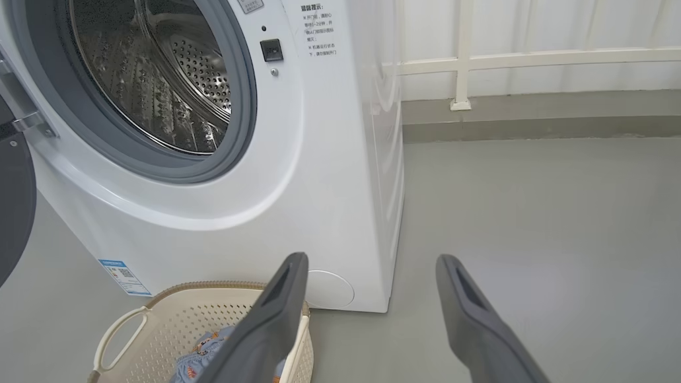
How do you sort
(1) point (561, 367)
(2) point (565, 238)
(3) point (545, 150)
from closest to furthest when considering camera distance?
(1) point (561, 367) < (2) point (565, 238) < (3) point (545, 150)

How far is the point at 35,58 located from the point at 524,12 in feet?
3.674

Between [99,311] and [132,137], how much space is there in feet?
1.430

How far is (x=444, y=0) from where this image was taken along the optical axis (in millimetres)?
983

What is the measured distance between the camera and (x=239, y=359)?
65 mm

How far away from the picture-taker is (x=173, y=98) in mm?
570

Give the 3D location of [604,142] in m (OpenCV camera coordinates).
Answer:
(0.786, -0.148, 0.939)

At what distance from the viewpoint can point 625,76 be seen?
1.032m

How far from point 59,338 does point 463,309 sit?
2.882 ft

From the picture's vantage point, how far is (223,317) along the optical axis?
56.1 cm

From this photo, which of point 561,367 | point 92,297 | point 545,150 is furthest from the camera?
point 545,150

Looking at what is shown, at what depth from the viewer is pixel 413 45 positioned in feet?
3.514

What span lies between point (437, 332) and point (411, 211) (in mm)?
339

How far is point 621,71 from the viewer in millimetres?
1029

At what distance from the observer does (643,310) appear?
490 mm

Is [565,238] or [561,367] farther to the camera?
[565,238]

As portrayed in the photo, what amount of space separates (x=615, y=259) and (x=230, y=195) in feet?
2.292

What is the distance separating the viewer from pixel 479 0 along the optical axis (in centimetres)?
97.3

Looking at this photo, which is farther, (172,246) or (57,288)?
(57,288)

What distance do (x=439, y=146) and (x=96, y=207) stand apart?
908 mm

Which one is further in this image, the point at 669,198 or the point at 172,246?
the point at 669,198

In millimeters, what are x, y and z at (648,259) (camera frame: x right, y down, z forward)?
(579, 126, 570)

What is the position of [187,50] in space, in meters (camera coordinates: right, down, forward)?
(-0.259, -0.239, 0.588)
